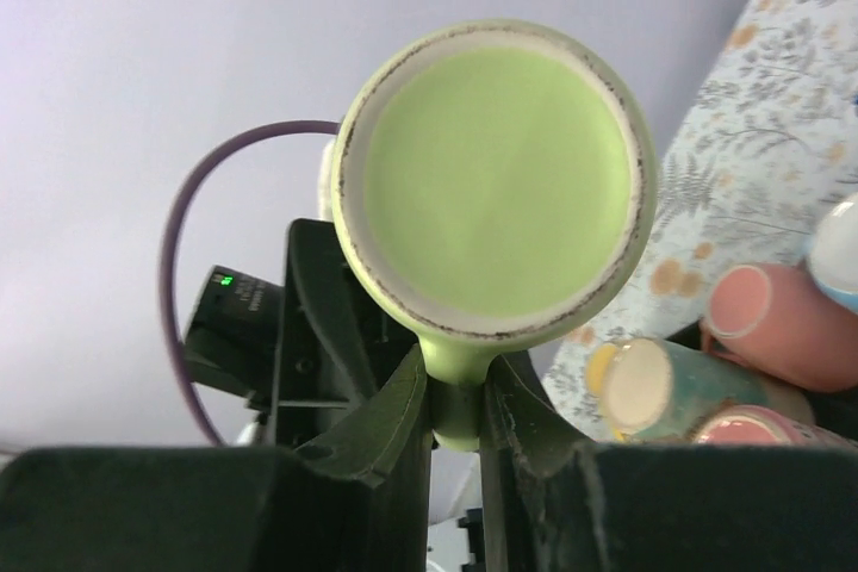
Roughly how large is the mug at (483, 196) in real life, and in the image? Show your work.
Real size: about 5.7 cm
Endpoints: (382, 306), (606, 64)
Size in pixels = sqrt((606 - 382)^2 + (306 - 64)^2) = 330 px
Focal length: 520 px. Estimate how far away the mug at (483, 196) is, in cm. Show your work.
Distance = focal length * real size / size in pixels = 520 * 5.7 / 330 = 9.0 cm
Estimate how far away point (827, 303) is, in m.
0.345
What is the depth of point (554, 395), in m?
0.717
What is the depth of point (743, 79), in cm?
58.2
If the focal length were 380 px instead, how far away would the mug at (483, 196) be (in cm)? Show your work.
Distance = focal length * real size / size in pixels = 380 * 5.7 / 330 = 6.6 cm
